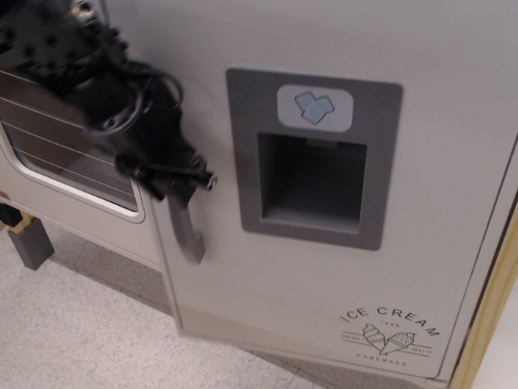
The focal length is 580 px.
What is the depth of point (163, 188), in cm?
41.4
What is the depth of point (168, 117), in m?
0.39
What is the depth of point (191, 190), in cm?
44.5
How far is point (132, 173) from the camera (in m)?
0.42
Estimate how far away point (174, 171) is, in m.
0.40
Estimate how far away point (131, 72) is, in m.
0.35
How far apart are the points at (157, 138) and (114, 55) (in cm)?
7.7
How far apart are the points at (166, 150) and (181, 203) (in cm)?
5.4
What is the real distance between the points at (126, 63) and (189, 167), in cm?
7.5
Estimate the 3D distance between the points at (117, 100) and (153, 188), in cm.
11.3
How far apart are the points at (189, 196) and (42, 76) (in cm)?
15.2
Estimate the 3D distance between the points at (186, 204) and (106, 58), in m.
0.13
